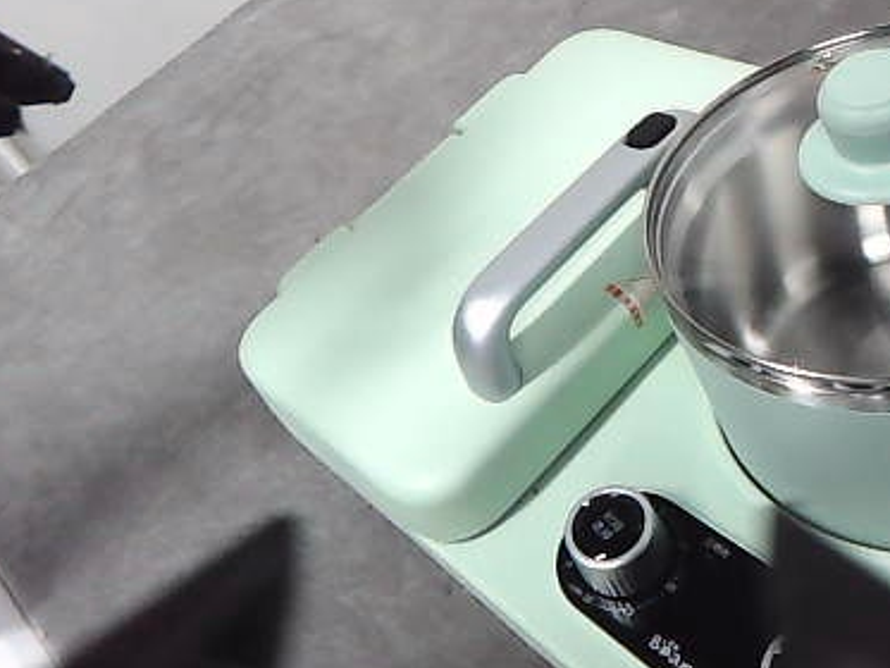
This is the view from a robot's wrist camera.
[request] Looking at the gripper camera image, is the knob at (619, 542) narrower than 5.9cm? (yes/no)
[reply] yes
[request] Does the knob at (619, 542) need moving right or left to be centred horizontally in the frame?
[reply] left
